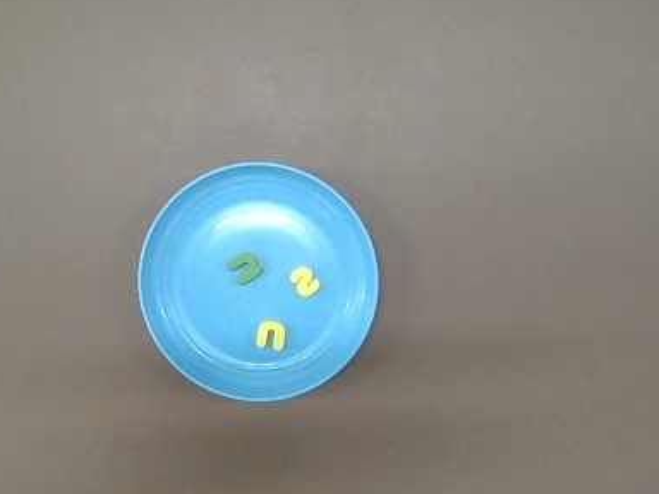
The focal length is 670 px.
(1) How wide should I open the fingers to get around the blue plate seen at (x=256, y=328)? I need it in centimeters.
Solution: 19.7
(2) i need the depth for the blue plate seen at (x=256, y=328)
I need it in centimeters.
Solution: 56.7
